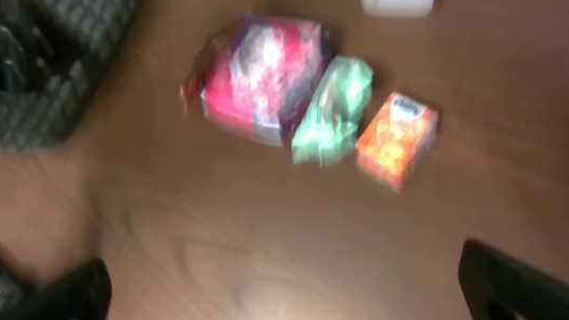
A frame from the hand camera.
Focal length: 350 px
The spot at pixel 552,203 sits 12.7 inches from the camera.
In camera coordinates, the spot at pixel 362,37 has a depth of 17.2 inches.
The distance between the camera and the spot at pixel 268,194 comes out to 16.7 inches.
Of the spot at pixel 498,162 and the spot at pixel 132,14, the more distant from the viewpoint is the spot at pixel 132,14.
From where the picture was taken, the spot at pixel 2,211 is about 23.4 inches away.
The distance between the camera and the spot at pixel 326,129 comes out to 14.8 inches.
